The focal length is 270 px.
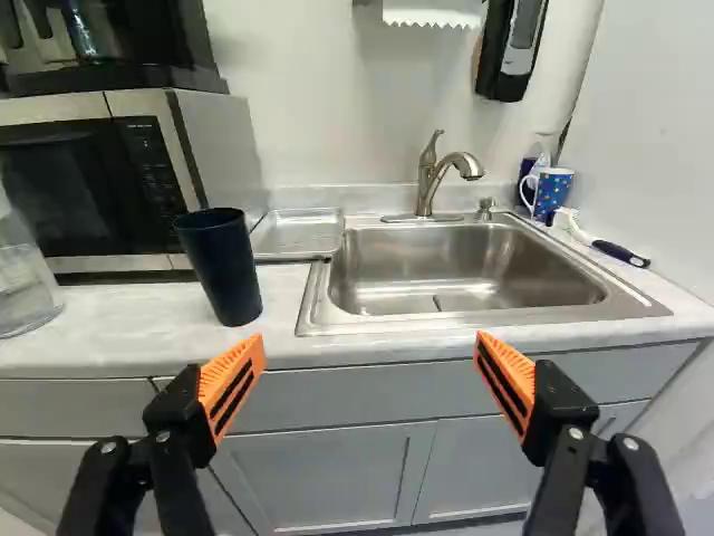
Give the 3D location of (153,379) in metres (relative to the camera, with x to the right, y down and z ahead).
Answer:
(-0.313, 0.147, 0.384)

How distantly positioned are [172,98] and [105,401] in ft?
1.557

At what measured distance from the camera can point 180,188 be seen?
1.417ft

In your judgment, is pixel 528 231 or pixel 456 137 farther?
pixel 456 137

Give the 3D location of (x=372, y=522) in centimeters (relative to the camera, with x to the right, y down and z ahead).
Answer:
(1.3, 68.2, 73.6)

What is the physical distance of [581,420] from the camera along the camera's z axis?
108 millimetres

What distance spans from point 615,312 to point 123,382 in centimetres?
78.7

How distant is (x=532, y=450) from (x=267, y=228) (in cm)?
76.3

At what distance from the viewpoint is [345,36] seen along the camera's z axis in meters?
0.671

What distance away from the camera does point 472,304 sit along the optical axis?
80.5 cm

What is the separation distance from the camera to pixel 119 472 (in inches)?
3.72

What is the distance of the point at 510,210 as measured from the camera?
90.3cm

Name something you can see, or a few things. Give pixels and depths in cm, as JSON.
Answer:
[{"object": "shallow metal tray", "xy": [299, 231], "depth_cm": 74.7}, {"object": "sink", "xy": [470, 269], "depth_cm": 85.5}, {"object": "blue patterned mug", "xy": [550, 192], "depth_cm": 75.0}, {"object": "dark cup", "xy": [218, 266], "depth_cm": 36.2}, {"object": "counter", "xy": [100, 328], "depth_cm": 41.4}, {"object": "brush", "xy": [604, 243], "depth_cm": 61.8}]

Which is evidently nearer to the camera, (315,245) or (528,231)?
(315,245)

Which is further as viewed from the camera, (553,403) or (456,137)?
(456,137)

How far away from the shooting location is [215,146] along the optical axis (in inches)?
19.91

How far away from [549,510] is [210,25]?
994 mm

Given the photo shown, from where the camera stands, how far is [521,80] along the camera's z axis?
0.670 meters
